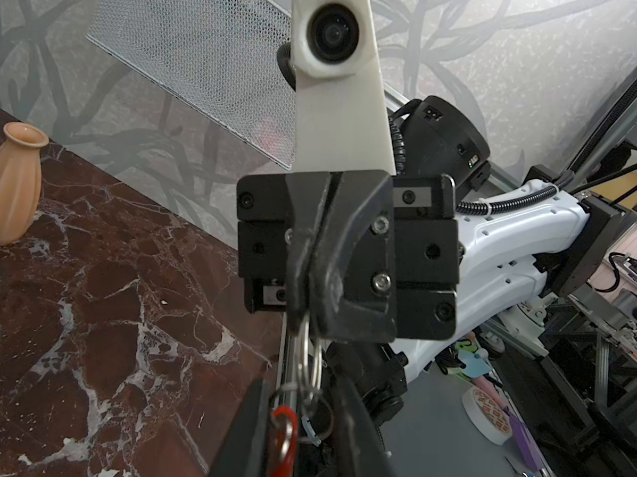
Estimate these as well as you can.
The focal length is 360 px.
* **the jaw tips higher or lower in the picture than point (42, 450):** higher
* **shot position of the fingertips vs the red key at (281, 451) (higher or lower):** higher
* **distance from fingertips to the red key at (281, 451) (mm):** 26
